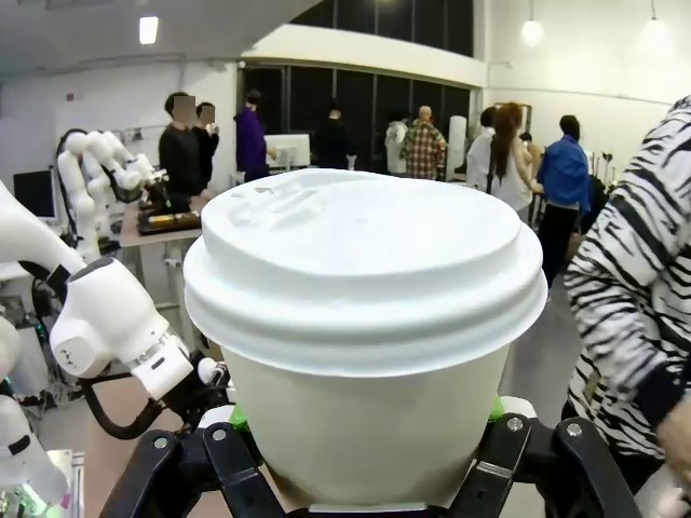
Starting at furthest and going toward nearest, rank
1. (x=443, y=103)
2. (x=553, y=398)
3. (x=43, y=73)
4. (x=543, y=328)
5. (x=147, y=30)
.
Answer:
(x=443, y=103)
(x=43, y=73)
(x=147, y=30)
(x=543, y=328)
(x=553, y=398)

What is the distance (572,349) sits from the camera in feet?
8.478

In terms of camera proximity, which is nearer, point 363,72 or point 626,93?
point 626,93

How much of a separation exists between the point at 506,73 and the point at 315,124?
3989mm

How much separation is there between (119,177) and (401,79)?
6.361 m

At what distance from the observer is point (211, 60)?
551.8cm

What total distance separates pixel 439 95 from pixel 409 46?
4.104 ft

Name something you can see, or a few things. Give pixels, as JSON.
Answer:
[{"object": "cup", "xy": [368, 282]}]

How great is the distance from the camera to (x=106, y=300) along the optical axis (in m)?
0.419

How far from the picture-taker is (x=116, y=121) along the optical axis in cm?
515.0

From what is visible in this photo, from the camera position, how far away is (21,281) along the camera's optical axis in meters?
1.674

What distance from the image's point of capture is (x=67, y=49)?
3391mm

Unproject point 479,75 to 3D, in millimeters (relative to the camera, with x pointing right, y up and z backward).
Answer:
(2858, 4125, -7373)

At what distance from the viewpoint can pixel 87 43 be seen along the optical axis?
3398mm

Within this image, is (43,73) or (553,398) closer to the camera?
(553,398)

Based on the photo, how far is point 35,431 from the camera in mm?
1465

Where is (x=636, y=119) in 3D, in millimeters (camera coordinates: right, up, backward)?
(4479, 2296, -4558)

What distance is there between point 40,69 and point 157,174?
4.784m
